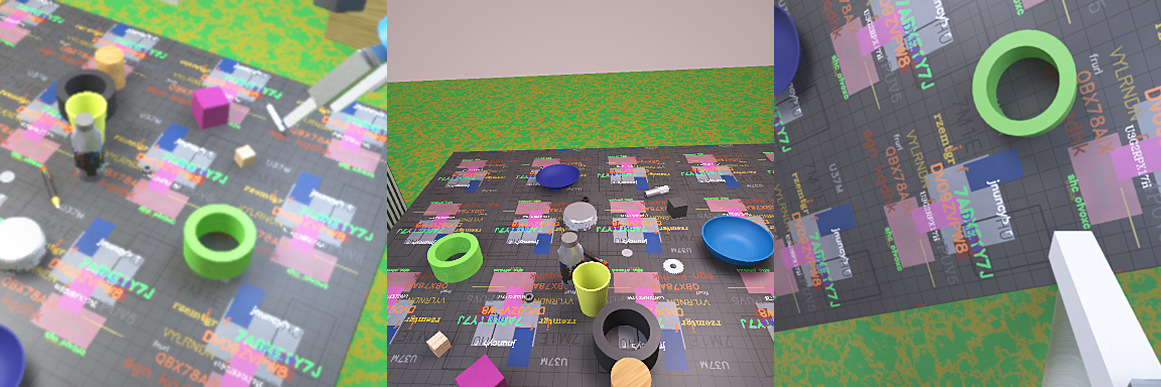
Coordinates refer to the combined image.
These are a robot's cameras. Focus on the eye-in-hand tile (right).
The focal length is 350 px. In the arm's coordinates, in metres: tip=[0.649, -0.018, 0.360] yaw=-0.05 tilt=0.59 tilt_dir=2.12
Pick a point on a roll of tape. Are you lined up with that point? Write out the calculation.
Roll of tape: at (1006, 57)
Where the gripper would land: (1035, 173)
Error right in the image ~ -0.031 m
Error up in the image ~ 0.128 m
Image right, in the arm's axes = (cos(yaw), sin(yaw)) = (cos(-0.05), sin(-0.05)) = (0.999, -0.050)
Image up, in the arm's axes = (-sin(yaw), cos(yaw)) = (0.050, 0.999)
Move = error right * image right + error up * image up = -0.031 * (0.999, -0.050) + 0.128 * (0.050, 0.999) = (-0.025, 0.129) m
Target = tip + move = (0.649, -0.018) + (-0.025, 0.129) = (0.624, 0.111) m
Length of the move = sqrt((-0.025)**2 + 0.129**2) = 0.131 m
Lined up (within 0.02 m)? 0.131 >= 0.02, so no
